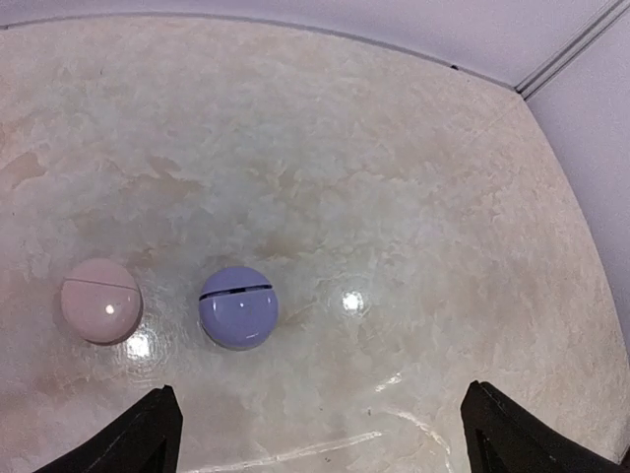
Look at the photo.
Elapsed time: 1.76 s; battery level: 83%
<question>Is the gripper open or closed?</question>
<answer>The gripper is open, with its two black fingers spread well apart.</answer>
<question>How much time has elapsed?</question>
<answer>1.76 s</answer>
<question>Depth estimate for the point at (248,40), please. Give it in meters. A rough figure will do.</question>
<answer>Depth: 0.33 m.</answer>
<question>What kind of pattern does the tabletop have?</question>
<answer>It has a mottled, marble-like pattern in beige and grey tones.</answer>
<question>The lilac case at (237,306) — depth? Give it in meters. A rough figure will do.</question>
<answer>About 0.20 m.</answer>
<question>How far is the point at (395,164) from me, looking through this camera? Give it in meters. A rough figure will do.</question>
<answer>Estimated at 0.33 m.</answer>
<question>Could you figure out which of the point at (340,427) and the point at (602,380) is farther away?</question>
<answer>The point at (602,380) sits farther back.</answer>
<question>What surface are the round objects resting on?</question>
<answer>They are resting on a shiny, light-coloured surface that looks like marble.</answer>
